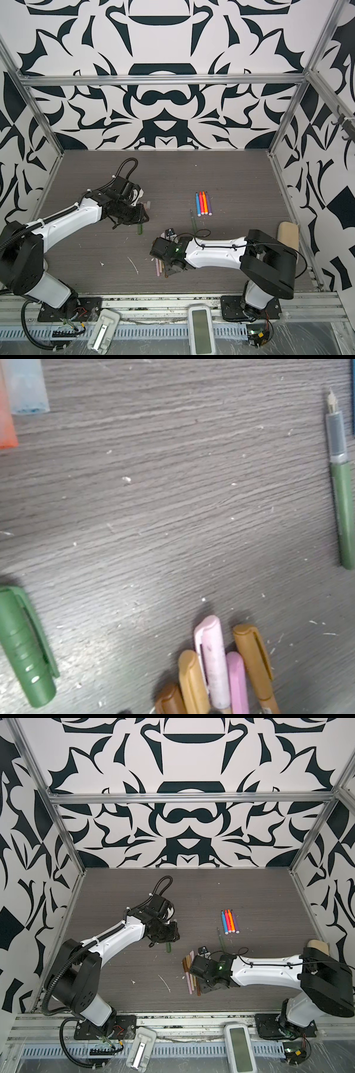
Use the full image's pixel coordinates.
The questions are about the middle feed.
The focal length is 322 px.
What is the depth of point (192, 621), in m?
0.198
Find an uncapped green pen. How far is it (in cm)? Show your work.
Pixel: (342, 498)
Opposite edges: (332, 392), (350, 570)
Apparent span = √((350 - 332)² + (570 - 392)²) = 179 px
Actual span ≈ 12.3 cm
Distance from the camera = focal length · actual span / apparent span = 322 · 12.3 / 179 = 22.1 cm
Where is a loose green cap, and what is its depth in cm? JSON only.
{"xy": [19, 644], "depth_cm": 13.9}
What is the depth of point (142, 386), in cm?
16.1
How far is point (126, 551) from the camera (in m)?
0.170
